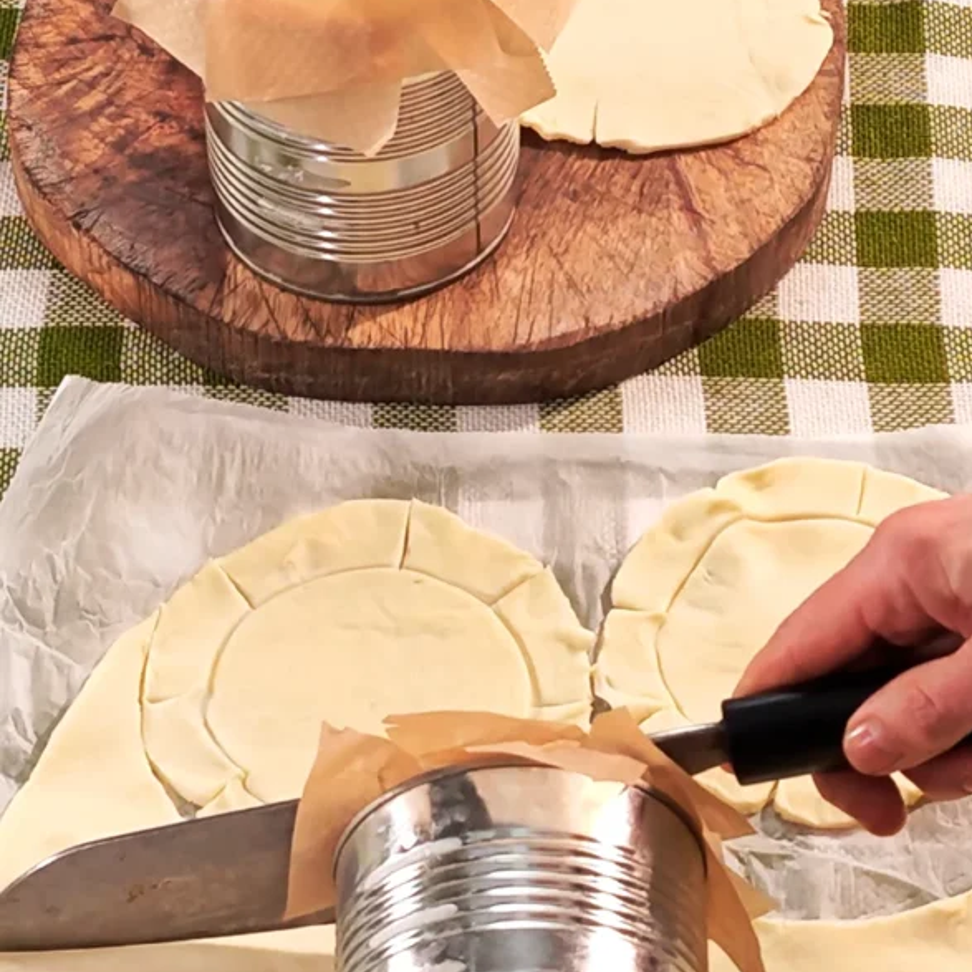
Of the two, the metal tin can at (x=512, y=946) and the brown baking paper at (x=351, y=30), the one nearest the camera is the metal tin can.
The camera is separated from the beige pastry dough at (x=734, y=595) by 846 mm.
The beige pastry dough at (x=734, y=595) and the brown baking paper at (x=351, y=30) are 211 mm apart.
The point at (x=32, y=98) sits 918 mm from the camera.
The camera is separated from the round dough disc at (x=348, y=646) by 827 mm.
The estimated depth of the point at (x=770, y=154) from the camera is 920 mm.
